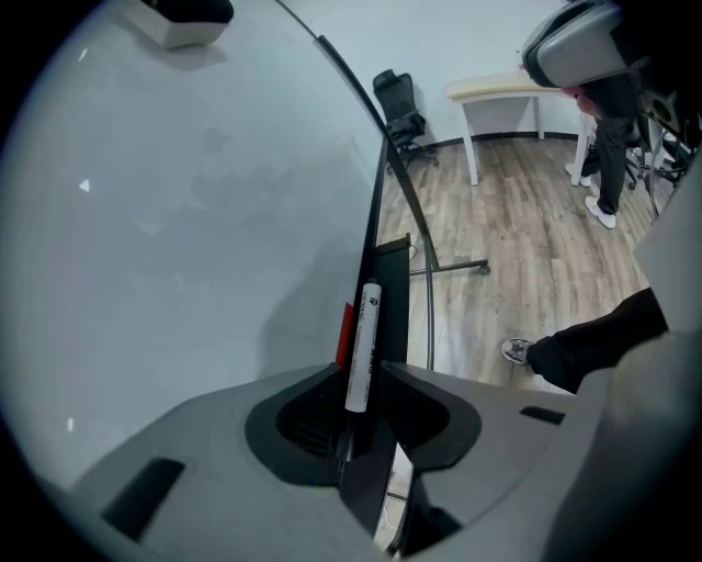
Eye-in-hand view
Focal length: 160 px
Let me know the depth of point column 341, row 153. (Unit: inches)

It's roughly 6.6 inches from the lens.

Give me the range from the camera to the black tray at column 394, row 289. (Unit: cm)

Approximately 14.7 centimetres.

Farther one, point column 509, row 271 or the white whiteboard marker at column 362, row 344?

Point column 509, row 271 is further away.

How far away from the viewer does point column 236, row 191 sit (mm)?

The depth is 70 millimetres.

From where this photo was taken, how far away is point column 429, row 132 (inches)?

Somewhere near 62.1 inches.

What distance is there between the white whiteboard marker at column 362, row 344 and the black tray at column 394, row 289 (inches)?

Roughly 2.2 inches.

